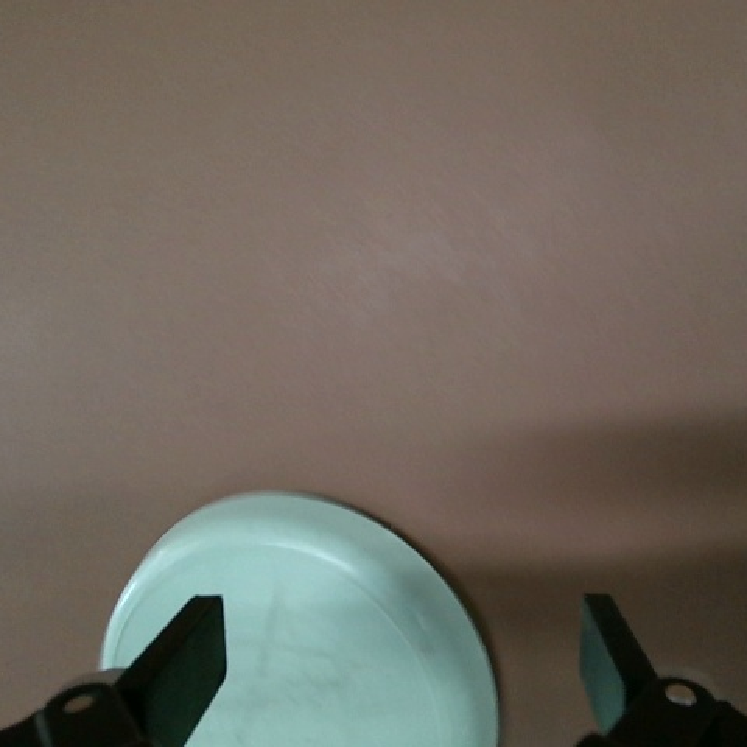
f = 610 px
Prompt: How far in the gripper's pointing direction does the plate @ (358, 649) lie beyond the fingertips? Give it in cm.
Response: 7.4 cm.

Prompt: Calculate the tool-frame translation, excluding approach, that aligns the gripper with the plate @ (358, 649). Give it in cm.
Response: Go 2.3 cm to the left and 5.4 cm down.

